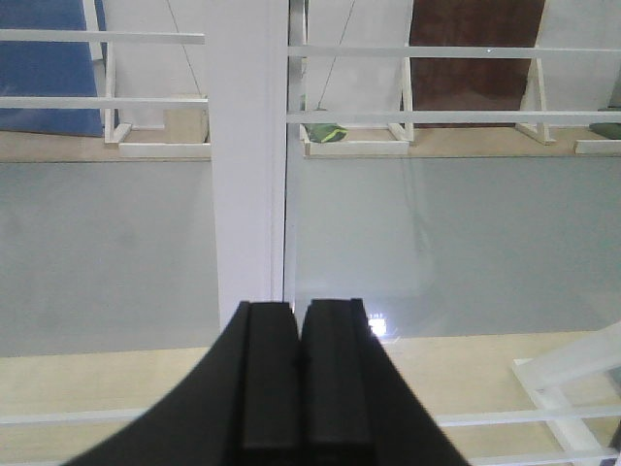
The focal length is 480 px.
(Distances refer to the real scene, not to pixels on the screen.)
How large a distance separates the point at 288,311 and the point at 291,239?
1.513 feet

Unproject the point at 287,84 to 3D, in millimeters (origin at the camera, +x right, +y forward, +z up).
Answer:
(-10, 472, 125)

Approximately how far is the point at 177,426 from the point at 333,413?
2.4 cm

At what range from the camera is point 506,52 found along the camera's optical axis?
51.1 cm

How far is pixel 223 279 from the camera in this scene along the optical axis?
575mm

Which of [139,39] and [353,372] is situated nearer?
[353,372]

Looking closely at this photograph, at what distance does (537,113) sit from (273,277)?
33.8 cm

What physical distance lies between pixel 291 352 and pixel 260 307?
0.060 feet

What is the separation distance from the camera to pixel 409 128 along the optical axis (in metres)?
0.509

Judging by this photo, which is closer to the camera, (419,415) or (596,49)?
(419,415)

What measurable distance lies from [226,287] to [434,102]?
12.71 inches

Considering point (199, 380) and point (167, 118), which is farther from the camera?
point (167, 118)

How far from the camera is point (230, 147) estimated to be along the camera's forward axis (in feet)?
1.633

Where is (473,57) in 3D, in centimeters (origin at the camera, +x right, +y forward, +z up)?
(18.7, 51.5, 16.5)

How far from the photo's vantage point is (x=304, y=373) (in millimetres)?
85

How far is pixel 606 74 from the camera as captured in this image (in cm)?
52.1

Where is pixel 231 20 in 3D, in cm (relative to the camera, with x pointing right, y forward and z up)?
(-6.1, 44.2, 17.5)

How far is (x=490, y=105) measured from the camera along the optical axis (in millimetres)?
534

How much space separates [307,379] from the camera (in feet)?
0.274

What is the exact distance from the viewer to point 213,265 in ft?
1.895
